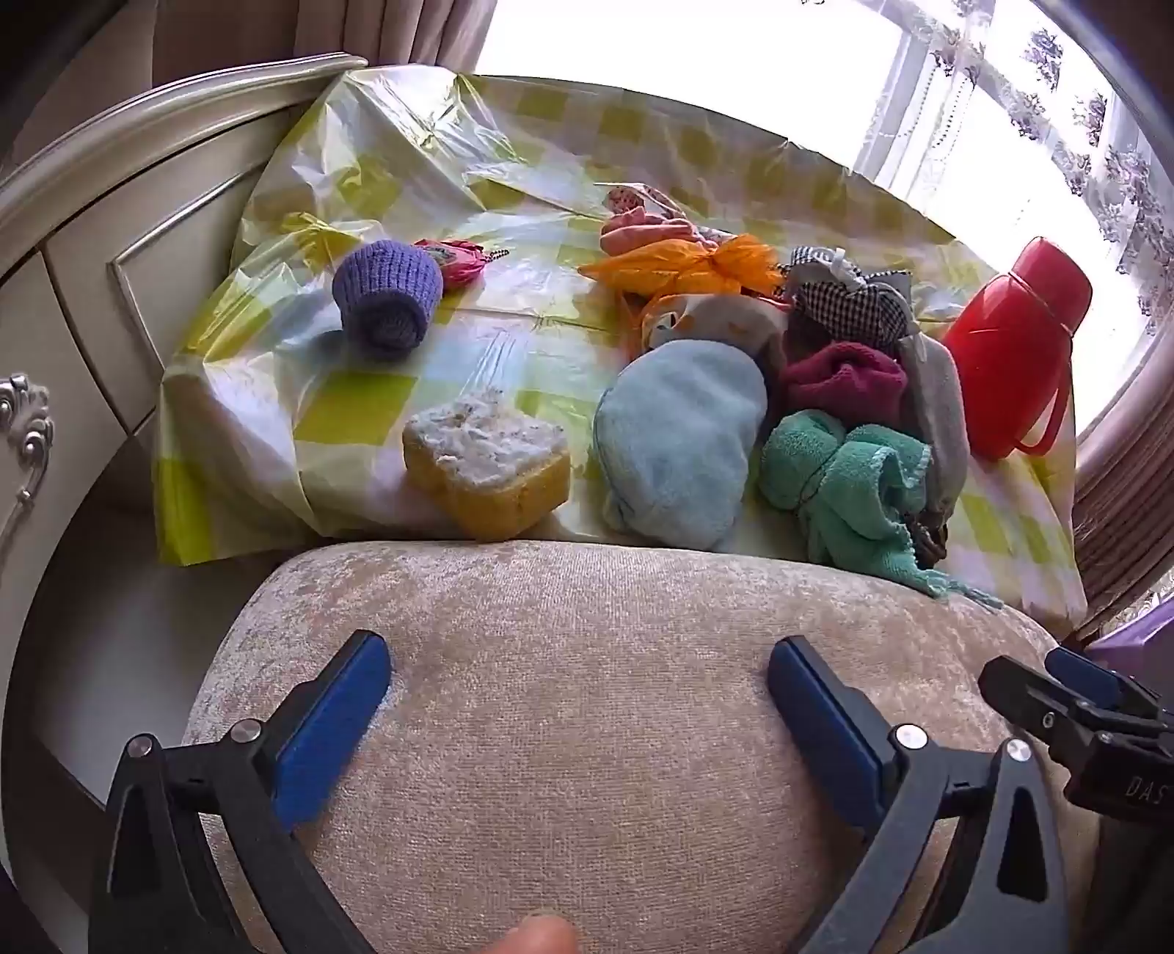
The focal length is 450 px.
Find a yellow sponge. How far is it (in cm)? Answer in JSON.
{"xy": [488, 465], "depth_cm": 16.4}
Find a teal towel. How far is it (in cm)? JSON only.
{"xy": [843, 485], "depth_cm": 16.8}
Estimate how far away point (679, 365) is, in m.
0.21
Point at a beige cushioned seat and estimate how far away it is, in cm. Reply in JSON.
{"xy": [587, 645], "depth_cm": 11.8}
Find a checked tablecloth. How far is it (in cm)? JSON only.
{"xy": [354, 412], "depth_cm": 21.3}
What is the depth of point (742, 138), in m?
0.45
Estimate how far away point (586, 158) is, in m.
0.46
